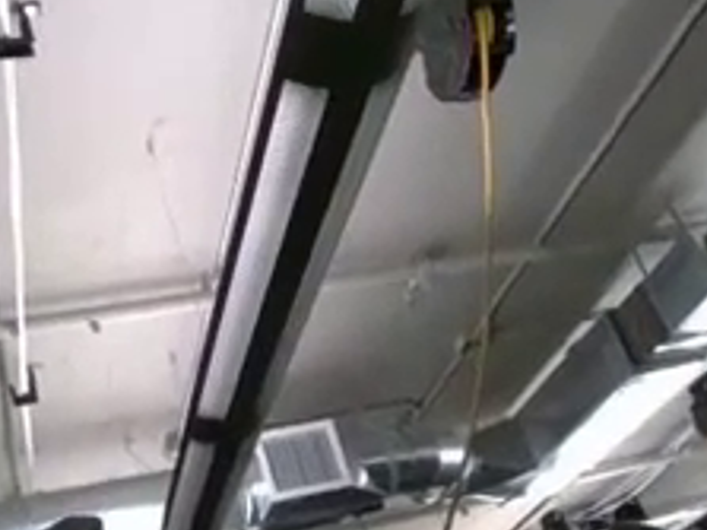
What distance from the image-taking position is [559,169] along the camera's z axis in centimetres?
342.5

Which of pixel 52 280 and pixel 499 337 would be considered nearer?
pixel 52 280

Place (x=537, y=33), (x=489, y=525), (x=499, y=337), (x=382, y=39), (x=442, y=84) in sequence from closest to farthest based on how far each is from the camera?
(x=382, y=39) < (x=442, y=84) < (x=537, y=33) < (x=499, y=337) < (x=489, y=525)

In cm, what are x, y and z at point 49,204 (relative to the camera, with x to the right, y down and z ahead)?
(-83.4, -16.3, 280.1)

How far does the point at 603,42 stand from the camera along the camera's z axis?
2.984 metres

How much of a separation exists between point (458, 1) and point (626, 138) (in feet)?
4.041

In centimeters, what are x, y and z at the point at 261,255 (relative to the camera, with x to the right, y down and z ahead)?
(-16.5, -1.4, 182.9)

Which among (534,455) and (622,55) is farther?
(534,455)

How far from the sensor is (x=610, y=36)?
298.2 centimetres

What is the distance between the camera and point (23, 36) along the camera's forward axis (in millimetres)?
2217

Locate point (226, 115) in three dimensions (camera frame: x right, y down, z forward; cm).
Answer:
(-33.4, -38.1, 272.4)

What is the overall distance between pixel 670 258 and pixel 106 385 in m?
2.119

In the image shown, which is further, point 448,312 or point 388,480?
point 388,480

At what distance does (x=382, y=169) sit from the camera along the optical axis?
3.148 m

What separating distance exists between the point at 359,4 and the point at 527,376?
3428 millimetres

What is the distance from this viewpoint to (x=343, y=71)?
1460 mm

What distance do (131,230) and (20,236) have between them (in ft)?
1.046

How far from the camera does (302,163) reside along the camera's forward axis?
1.615 metres

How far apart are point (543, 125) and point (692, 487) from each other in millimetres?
3535

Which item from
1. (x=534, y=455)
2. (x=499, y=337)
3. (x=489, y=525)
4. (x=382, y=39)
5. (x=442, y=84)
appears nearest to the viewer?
(x=382, y=39)

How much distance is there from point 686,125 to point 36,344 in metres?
2.186

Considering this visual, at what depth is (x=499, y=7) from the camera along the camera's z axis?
7.690ft

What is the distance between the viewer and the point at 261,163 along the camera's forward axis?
165.6 cm
